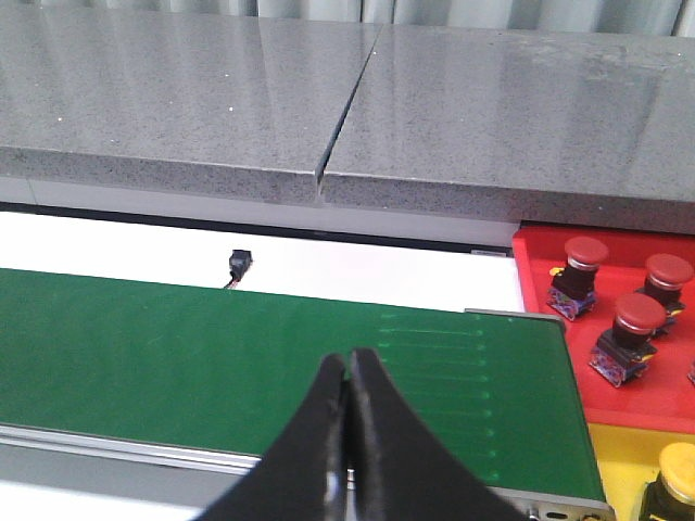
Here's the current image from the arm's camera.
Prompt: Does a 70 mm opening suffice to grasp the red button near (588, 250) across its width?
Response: yes

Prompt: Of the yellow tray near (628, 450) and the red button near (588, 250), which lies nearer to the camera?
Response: yellow tray

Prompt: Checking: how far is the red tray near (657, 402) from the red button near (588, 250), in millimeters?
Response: 137

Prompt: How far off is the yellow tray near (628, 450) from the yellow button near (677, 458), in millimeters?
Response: 79

